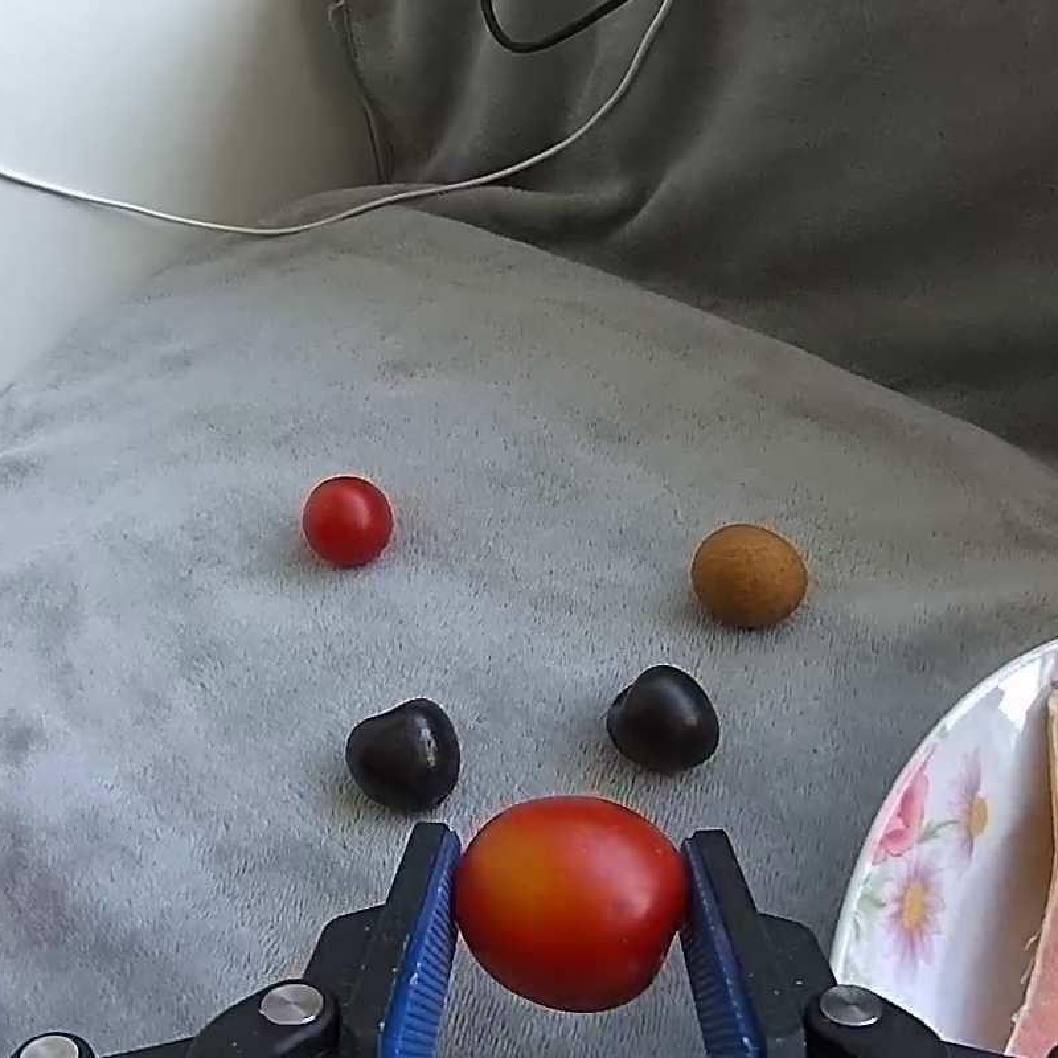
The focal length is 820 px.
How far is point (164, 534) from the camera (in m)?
0.234
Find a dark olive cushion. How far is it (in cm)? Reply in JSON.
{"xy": [1018, 208], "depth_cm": 20.4}
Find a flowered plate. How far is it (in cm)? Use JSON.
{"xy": [952, 816], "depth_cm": 14.1}
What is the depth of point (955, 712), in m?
0.146
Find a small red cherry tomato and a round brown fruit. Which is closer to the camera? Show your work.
Small red cherry tomato: at (347, 521), depth ≈ 21.5 cm
Round brown fruit: at (750, 574), depth ≈ 18.8 cm
Comparison: 18.8 < 21.5
Answer: round brown fruit
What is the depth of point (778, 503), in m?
0.223
